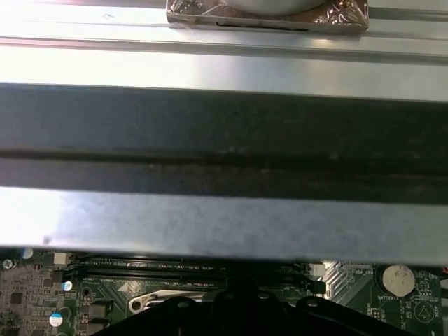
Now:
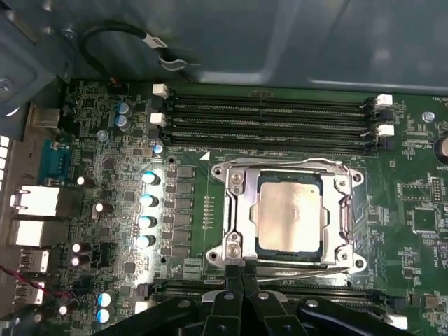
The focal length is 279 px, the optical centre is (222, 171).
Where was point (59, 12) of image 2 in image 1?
out of view
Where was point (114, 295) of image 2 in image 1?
out of view
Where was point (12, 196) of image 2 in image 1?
out of view
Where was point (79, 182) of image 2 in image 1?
out of view
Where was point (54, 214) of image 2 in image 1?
out of view
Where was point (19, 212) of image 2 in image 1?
out of view
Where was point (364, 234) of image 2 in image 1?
out of view
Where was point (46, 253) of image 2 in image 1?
out of view
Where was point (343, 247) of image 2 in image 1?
out of view
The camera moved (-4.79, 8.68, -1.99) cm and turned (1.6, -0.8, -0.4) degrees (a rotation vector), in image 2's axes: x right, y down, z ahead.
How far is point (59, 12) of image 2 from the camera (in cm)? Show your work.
In image 1: out of view, so can't triangulate
Depth by eye ≈ 13.6 cm
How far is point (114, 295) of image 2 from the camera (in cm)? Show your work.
In image 1: out of view, so can't triangulate
Depth by eye ≈ 17.5 cm
